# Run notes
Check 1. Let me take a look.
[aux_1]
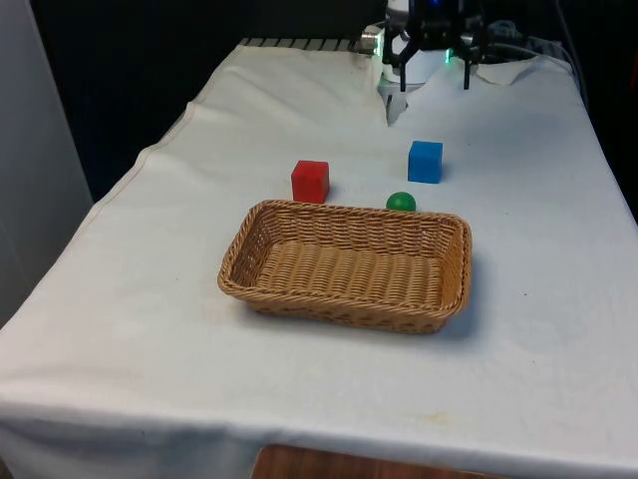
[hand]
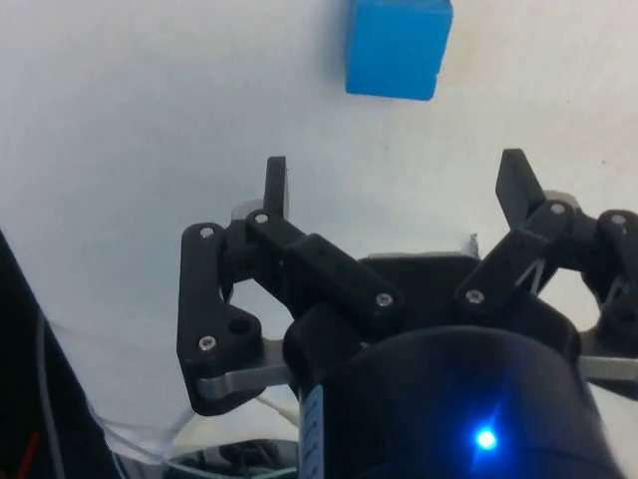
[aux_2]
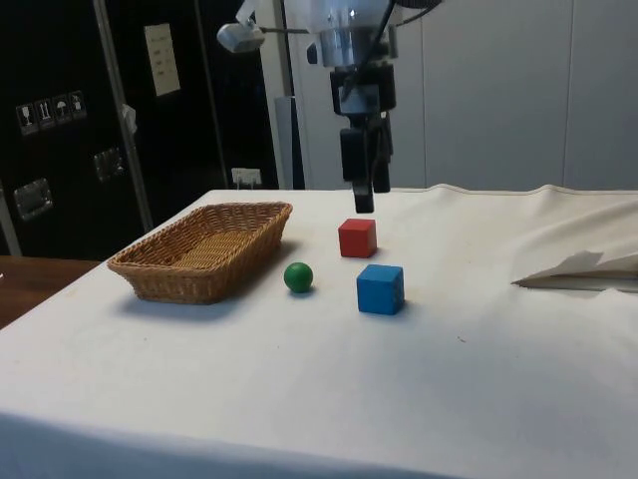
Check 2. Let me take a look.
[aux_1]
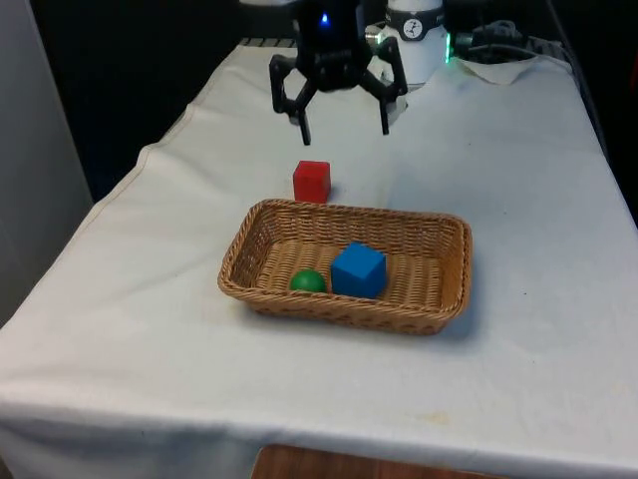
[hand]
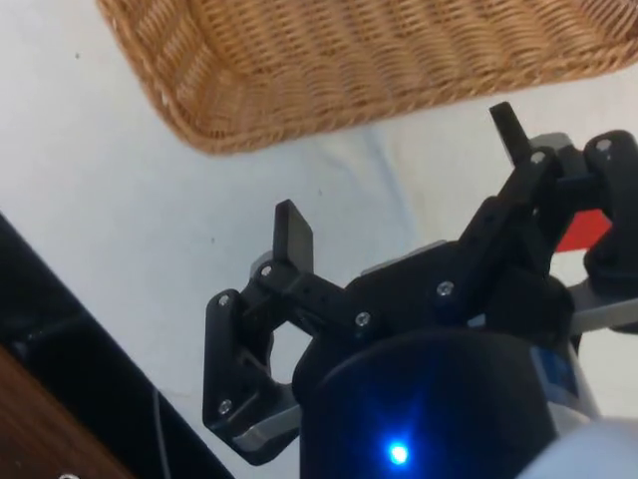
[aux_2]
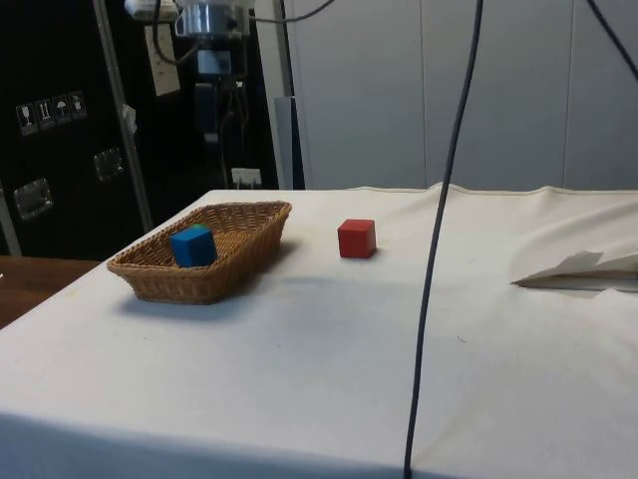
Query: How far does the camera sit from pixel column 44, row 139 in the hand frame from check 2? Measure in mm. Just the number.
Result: 494
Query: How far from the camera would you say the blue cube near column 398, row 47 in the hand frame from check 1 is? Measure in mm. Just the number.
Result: 314
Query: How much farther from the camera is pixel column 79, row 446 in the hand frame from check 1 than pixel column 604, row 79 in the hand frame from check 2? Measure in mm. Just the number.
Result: 359
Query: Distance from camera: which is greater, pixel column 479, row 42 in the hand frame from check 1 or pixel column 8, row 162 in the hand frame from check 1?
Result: pixel column 8, row 162 in the hand frame from check 1
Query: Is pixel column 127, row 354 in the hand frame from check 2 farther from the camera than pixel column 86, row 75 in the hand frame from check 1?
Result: Yes.
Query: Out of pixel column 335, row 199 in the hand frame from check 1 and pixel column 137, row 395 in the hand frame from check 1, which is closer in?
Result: pixel column 335, row 199 in the hand frame from check 1
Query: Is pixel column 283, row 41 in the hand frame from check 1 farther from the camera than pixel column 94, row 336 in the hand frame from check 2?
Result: No.
